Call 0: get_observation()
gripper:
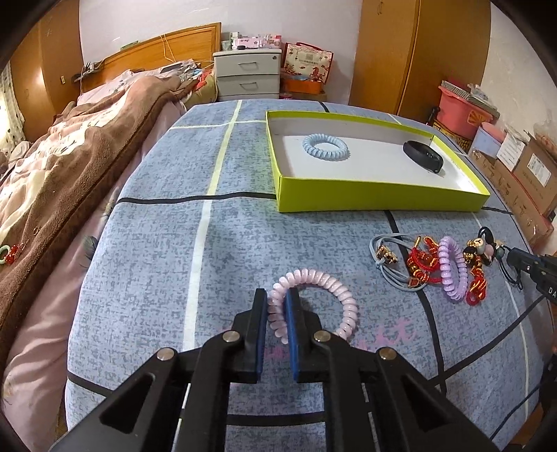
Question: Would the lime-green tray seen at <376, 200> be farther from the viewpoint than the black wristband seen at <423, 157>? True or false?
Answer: False.

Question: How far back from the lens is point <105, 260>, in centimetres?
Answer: 13.0

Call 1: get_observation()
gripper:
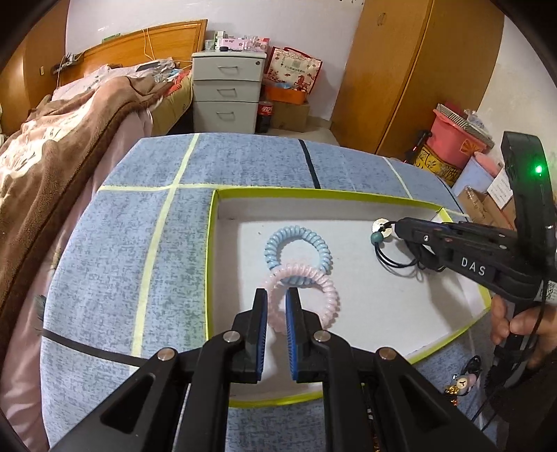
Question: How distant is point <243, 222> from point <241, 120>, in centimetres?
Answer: 118.4

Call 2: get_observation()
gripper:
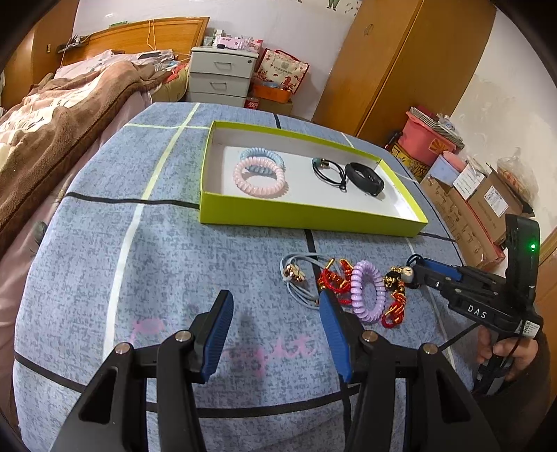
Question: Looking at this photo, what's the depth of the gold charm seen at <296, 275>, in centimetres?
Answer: 15.2

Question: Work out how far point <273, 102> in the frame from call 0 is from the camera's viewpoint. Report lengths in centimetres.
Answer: 33.7

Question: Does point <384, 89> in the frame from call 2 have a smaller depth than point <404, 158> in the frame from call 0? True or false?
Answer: False.

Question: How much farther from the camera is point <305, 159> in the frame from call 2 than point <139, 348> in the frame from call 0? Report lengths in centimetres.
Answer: 19.3

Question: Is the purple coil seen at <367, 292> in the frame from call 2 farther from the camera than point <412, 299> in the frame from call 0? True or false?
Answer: True.

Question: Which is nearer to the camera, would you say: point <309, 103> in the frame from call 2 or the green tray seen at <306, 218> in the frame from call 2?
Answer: green tray seen at <306, 218> in the frame from call 2

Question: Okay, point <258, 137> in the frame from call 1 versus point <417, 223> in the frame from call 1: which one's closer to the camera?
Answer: point <417, 223> in the frame from call 1

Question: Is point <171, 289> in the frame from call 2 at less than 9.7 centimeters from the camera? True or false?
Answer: False.

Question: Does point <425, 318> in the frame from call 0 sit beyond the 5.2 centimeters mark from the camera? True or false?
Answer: True.

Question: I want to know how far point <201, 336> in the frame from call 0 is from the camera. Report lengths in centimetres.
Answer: 10.8

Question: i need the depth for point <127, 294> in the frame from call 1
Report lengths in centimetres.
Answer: 12.7

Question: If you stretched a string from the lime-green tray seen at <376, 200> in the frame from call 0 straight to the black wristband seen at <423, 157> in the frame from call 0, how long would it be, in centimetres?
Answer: 15.1

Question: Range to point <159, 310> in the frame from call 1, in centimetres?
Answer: 12.7

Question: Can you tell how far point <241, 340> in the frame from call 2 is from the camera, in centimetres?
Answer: 12.7

